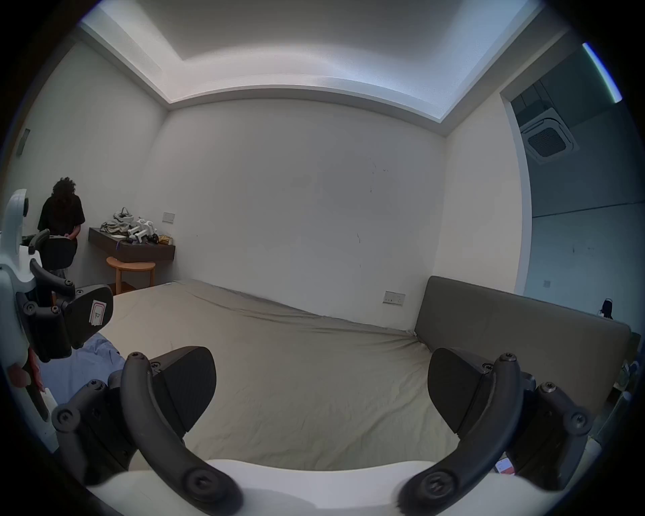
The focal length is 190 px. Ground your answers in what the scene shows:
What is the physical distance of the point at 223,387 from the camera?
47.9cm

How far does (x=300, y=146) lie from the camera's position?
1416 millimetres

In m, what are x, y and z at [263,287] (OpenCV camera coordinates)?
(-0.465, 0.231, 1.455)

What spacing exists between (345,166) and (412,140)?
2.331 feet

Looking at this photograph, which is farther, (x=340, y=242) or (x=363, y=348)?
(x=340, y=242)

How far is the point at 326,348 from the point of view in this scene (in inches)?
36.83

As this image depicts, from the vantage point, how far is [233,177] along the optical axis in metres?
1.433

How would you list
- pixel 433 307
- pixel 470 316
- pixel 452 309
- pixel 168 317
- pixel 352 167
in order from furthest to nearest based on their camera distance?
pixel 352 167, pixel 433 307, pixel 452 309, pixel 470 316, pixel 168 317

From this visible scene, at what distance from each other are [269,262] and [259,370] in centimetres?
92.5

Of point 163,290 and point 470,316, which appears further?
point 163,290

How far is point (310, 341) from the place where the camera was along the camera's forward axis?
0.982m

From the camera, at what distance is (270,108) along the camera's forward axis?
1.406 metres

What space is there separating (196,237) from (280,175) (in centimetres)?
91.7

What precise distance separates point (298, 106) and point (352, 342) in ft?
6.516

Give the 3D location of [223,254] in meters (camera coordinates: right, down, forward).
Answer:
(-0.823, -0.034, 1.455)

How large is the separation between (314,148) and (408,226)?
3.286 ft

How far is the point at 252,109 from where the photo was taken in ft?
4.620

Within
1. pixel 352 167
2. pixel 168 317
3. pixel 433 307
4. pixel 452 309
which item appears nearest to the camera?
pixel 168 317

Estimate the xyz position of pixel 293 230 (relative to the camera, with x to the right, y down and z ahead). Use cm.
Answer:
(-22.1, -21.2, 143.9)

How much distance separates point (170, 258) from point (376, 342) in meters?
1.887

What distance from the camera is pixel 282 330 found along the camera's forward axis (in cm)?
103.6

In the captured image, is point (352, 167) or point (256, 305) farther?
point (352, 167)

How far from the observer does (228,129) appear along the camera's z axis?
55.84 inches
